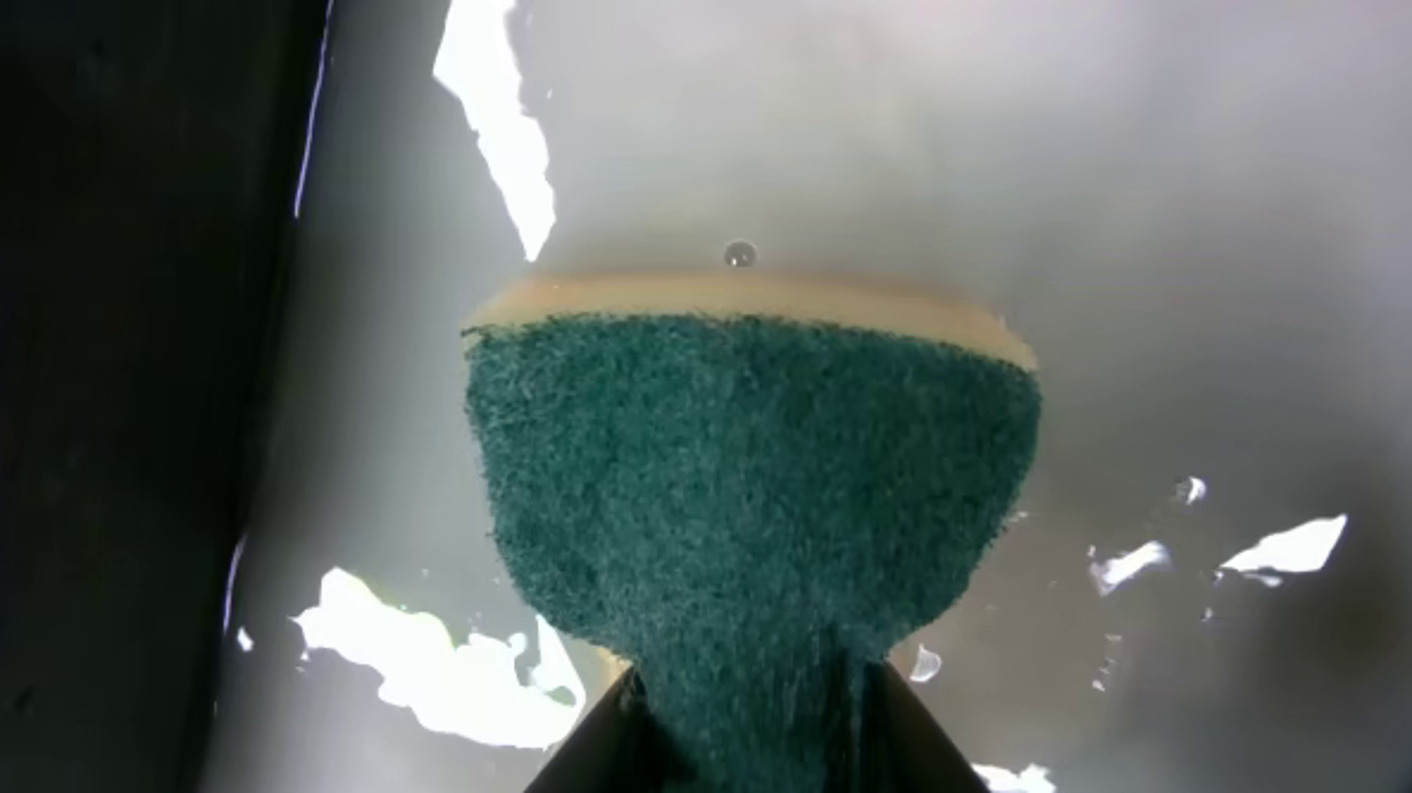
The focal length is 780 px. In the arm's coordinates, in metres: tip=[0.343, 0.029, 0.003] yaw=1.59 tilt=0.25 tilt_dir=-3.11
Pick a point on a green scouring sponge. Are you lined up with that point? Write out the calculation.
Green scouring sponge: pixel (758, 429)
Going straight down, the gripper lands at: (755, 704)
Gap right in the picture ≈ 0.001 m
Gap up in the picture ≈ 0.038 m
Picture right, in the arm's axes = (cos(yaw), sin(yaw)) = (cos(1.59), sin(1.59)) = (-0.019, 1.000)
Picture up, in the arm's axes = (-sin(yaw), cos(yaw)) = (-1.000, -0.019)
Move = gap right * picture right + gap up * picture up = 0.001 * (-0.019, 1.000) + 0.038 * (-1.000, -0.019) = (-0.038, 0.000) m
New position = tip + move = (0.343, 0.029) + (-0.038, 0.000) = (0.305, 0.029) m
Length of the move = sqrt((-0.038)^2 + 0.000^2) = 0.038 m
Lined up (within 0.02 m)? 0.038 >= 0.02, so no
